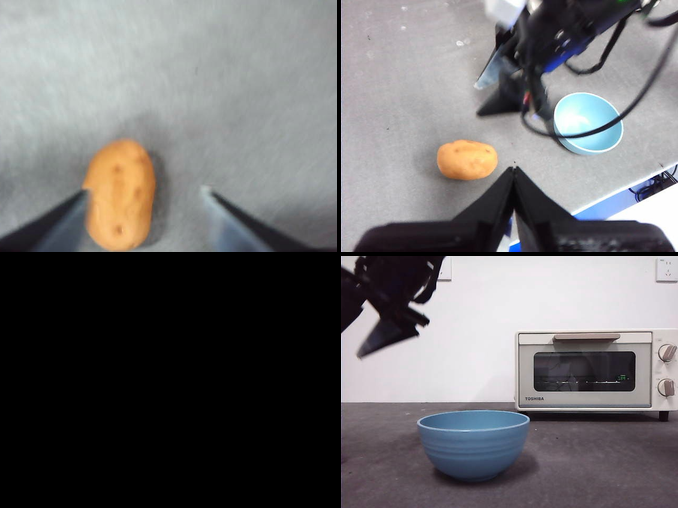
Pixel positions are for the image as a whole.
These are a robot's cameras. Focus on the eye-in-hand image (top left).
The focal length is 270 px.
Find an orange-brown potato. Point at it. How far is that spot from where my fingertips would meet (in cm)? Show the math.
Where the fingertips would meet: pixel (149, 194), depth ~ 13.4 cm
Orange-brown potato: pixel (120, 194), depth ~ 20.8 cm
Forward = object depth - fingertip depth = 20.8 - 13.4 = 7.4 cm
Right of the fingertips ~ -2.3 cm
Down from the fingertips ~ 1.4 cm
Straight-line distance = sqrt(forward**2 + right**2 + down**2) = sqrt(7.4**2 + (-2.3)**2 + 1.4**2) = 7.9 cm
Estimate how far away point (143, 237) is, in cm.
21.8
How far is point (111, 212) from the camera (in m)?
0.206
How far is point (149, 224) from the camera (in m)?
0.226
